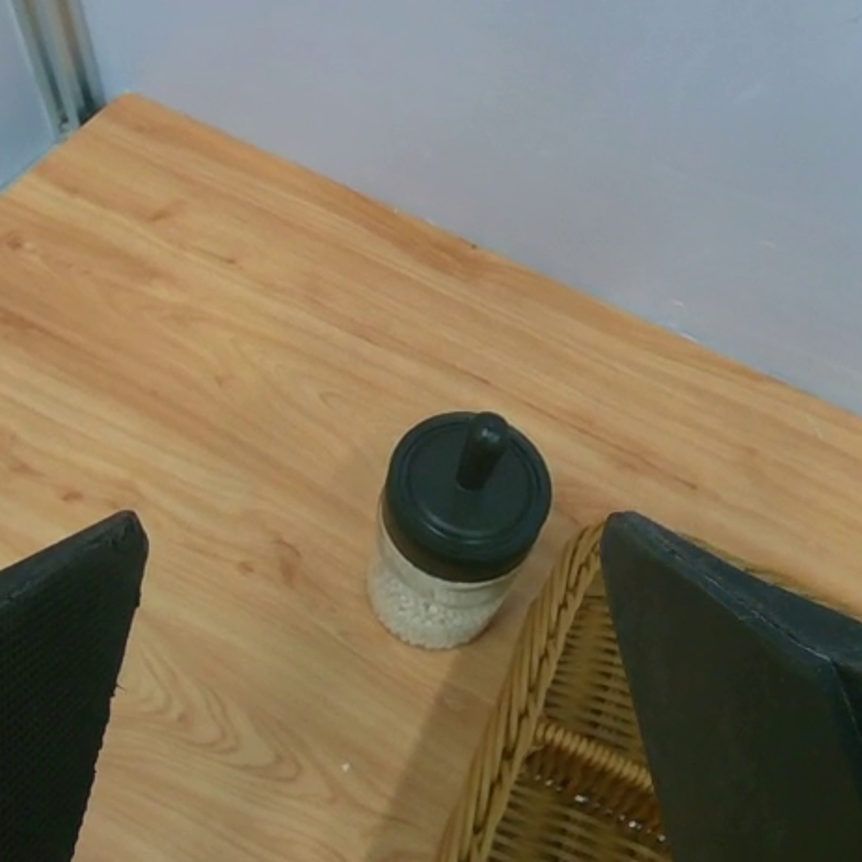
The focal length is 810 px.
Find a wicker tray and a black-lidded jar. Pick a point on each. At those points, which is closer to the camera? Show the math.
Wicker tray: pixel (555, 805), depth: about 33.5 cm
Black-lidded jar: pixel (468, 488), depth: about 29.3 cm
Depths: 29.3 < 33.5
Closer to the camera: black-lidded jar
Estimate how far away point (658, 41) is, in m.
0.362
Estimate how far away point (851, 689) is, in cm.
7.5
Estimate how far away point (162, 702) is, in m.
0.354
